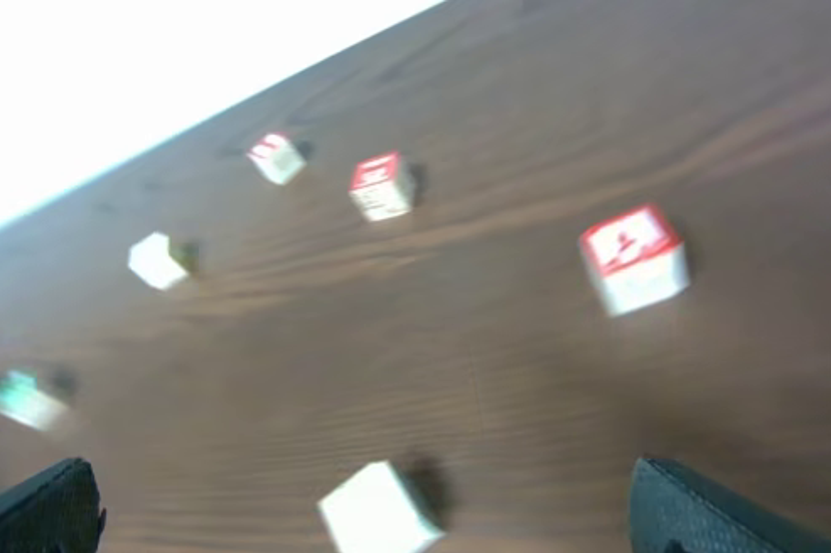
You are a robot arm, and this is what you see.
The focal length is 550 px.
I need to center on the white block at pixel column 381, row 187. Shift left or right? right
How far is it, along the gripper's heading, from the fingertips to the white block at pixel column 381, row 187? approx. 28.4 cm
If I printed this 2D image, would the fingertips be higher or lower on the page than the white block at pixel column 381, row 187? lower
